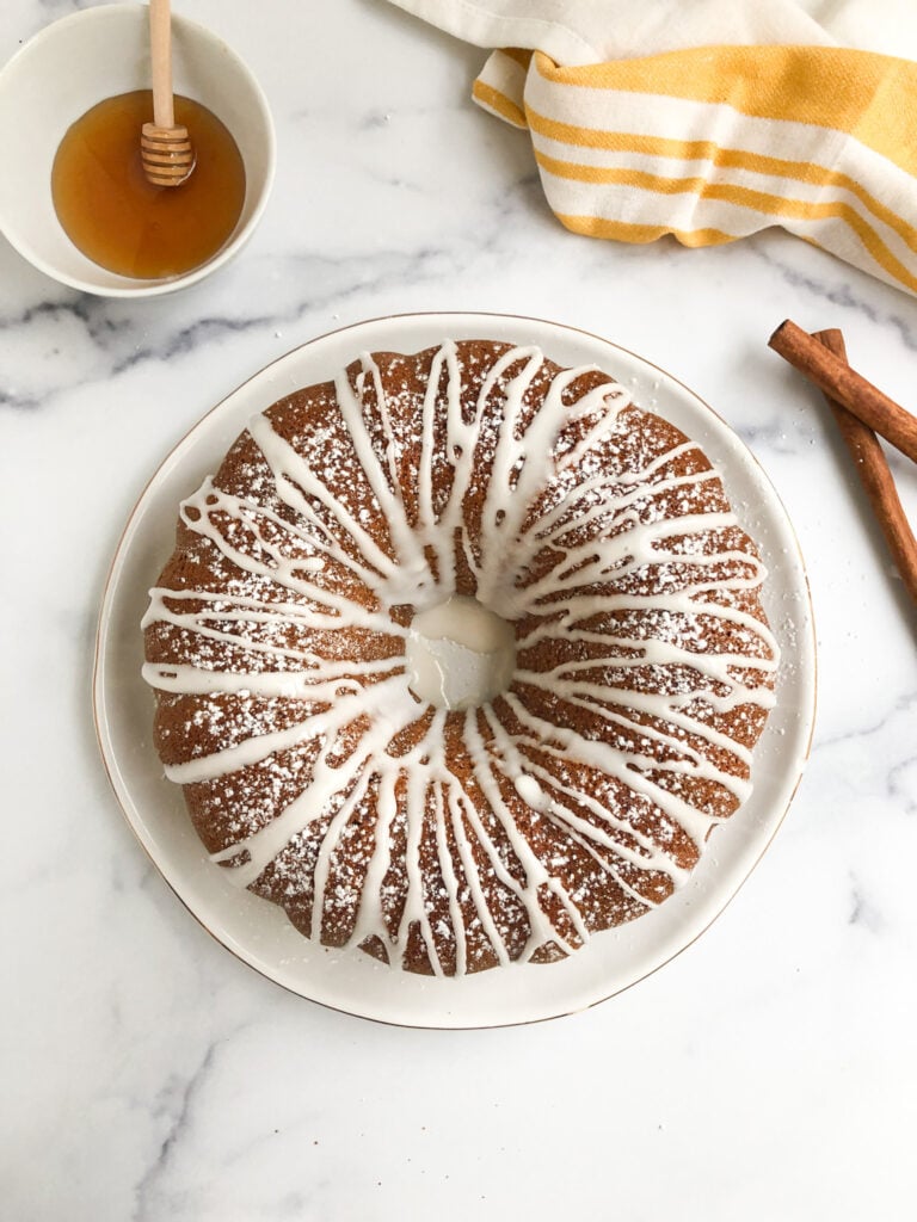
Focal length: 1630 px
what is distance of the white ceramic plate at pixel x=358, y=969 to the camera Approximately 64.6 cm
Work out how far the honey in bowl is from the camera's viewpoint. Approximately 64.5 cm
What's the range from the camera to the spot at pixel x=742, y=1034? Approximately 67.5 cm
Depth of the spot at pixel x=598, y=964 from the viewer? Approximately 64.9 cm
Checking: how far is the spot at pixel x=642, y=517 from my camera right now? Approximately 59.2 cm
